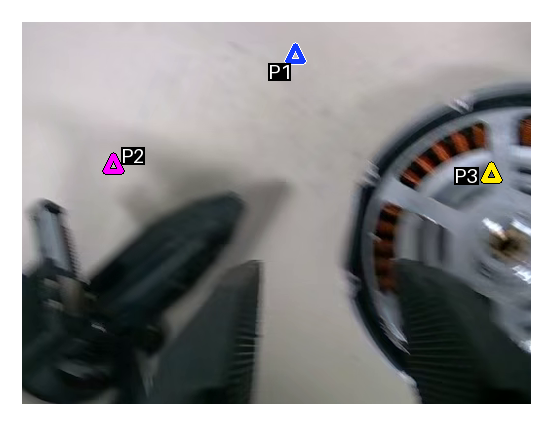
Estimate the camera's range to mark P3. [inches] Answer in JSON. {"result_in": 4.5}
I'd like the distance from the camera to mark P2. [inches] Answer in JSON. {"result_in": 8.8}
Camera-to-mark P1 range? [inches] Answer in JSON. {"result_in": 6.9}
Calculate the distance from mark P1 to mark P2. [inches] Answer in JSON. {"result_in": 4.7}
